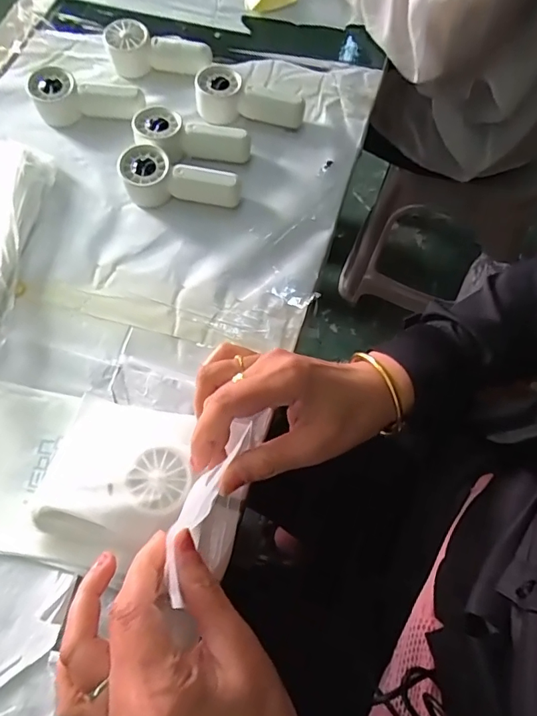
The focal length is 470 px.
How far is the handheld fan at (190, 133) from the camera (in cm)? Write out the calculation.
Endpoints: (131, 124), (250, 157)
Actual size ≈ 11.9 cm
Size in pixels = √((250 - 131)² + (157 - 124)²) = 123 px
Distance from the camera = focal length · actual size / size in pixels = 470 · 11.9 / 123 = 45.5 cm
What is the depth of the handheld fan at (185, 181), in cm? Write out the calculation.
Endpoints: (120, 177), (236, 175)
Actual size ≈ 10.8 cm
Size in pixels = √((236 - 120)² + (177 - 175)²) = 116 px
Distance from the camera = focal length · actual size / size in pixels = 470 · 10.8 / 116 = 43.8 cm
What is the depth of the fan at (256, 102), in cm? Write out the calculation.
Endpoints: (194, 93), (304, 100)
Actual size ≈ 11.1 cm
Size in pixels = √((304 - 194)² + (100 - 93)²) = 110 px
Distance from the camera = focal length · actual size / size in pixels = 470 · 11.1 / 110 = 47.4 cm
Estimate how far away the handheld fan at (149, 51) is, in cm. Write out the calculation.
Endpoints: (108, 56), (211, 49)
Actual size ≈ 11.0 cm
Size in pixels = √((211 - 108)² + (56 - 49)²) = 103 px
Distance from the camera = focal length · actual size / size in pixels = 470 · 11.0 / 103 = 50.2 cm
